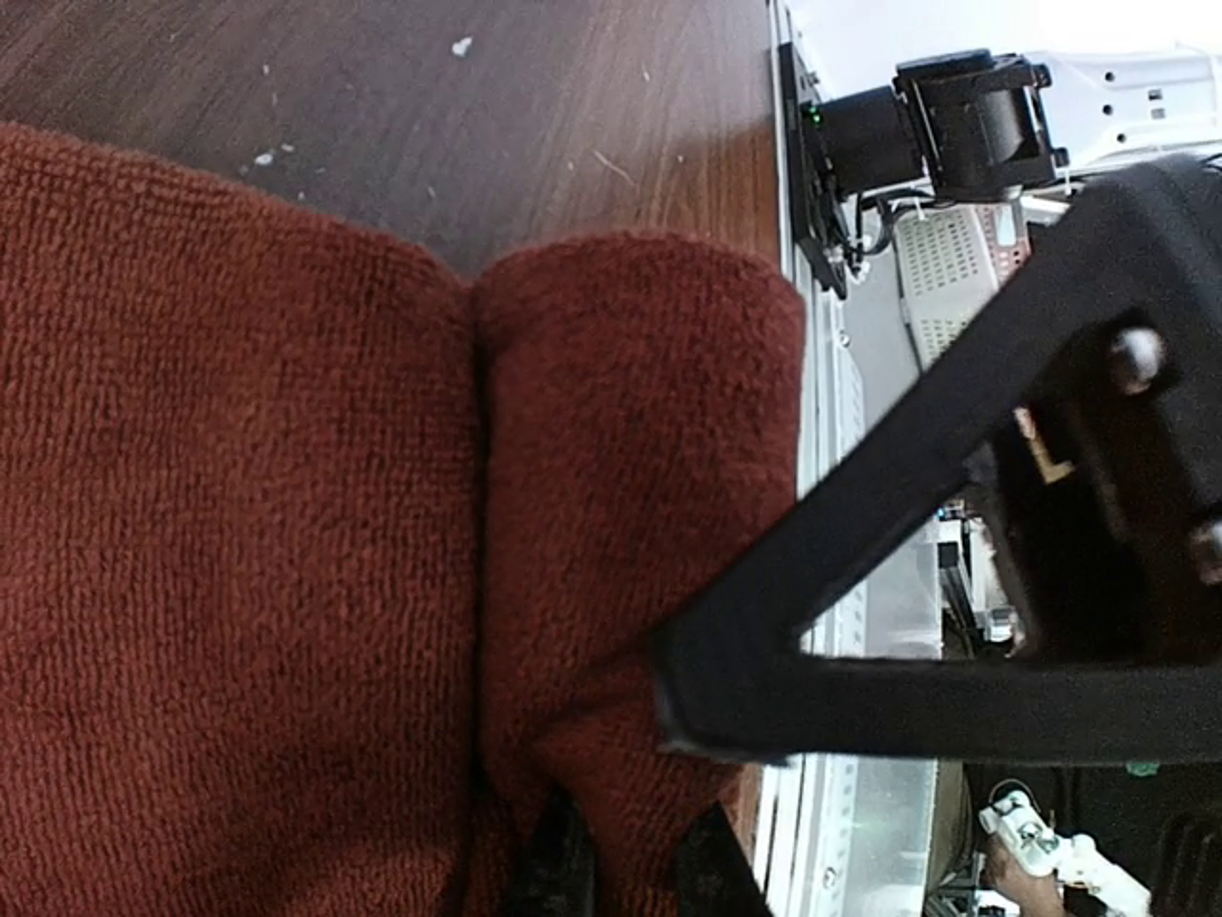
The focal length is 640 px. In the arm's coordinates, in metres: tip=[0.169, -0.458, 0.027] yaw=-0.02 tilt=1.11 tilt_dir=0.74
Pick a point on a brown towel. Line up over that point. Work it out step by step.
Brown towel: pixel (333, 593)
Going straight down, the gripper lands at: (558, 796)
Error right in the image ≈ -0.046 m
Error up in the image ≈ 0.033 m
Image right, in the arm's axes = (cos(yaw), sin(yaw)) = (cos(-0.02), sin(-0.02)) = (1.000, -0.020)
Image up, in the arm's axes = (-sin(yaw), cos(yaw)) = (0.020, 1.000)
Move = error right × image right + error up × image up = -0.046 × (1.000, -0.020) + 0.033 × (0.020, 1.000) = (-0.045, 0.034) m
Target = tip + move = (0.169, -0.458) + (-0.045, 0.034) = (0.124, -0.424) m
Length of the move = √((-0.045)² + 0.034²) = 0.056 m
Lined up already (within 0.02 m)? 0.056 ≥ 0.02, so no
